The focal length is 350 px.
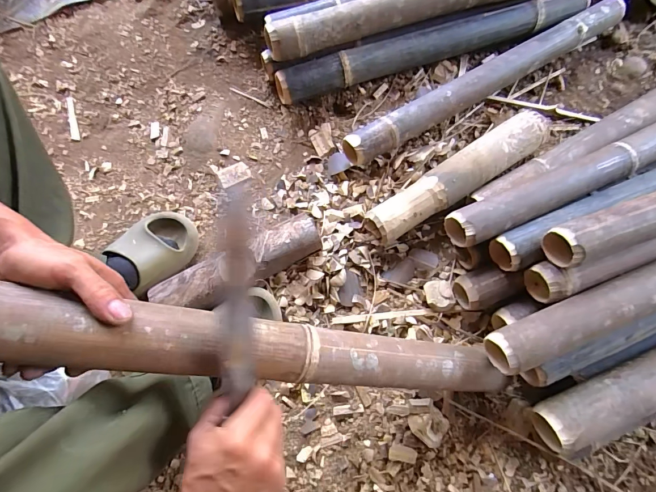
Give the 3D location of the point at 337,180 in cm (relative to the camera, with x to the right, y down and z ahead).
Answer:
(1.7, -12.0, 62.9)

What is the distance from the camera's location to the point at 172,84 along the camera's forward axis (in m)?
0.689

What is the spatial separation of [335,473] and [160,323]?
14.25 inches

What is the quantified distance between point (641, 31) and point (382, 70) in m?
0.578

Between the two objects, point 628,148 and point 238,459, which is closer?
point 238,459

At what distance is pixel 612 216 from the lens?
0.449 metres

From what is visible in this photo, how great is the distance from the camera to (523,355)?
0.417 metres

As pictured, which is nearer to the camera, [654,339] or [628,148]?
[654,339]

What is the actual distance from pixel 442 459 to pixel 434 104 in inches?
21.76

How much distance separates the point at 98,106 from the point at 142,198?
0.228m

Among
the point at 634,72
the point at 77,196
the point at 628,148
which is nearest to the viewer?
the point at 628,148

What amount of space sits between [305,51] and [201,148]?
0.255 metres

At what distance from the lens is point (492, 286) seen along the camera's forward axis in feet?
1.702

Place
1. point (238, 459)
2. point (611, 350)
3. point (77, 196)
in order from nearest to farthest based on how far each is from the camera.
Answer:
point (238, 459)
point (611, 350)
point (77, 196)

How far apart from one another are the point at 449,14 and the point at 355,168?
36.6 centimetres

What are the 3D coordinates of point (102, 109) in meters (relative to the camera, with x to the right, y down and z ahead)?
(-0.441, -0.267, 0.670)

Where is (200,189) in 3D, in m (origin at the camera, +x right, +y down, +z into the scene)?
(-0.230, -0.103, 0.623)

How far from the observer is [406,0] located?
60.7 centimetres

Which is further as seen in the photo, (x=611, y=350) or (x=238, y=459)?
(x=611, y=350)

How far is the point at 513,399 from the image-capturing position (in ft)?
1.727

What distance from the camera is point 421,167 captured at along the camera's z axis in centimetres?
60.2

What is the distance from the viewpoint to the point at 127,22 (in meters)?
0.704

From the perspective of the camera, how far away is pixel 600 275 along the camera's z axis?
1.551ft
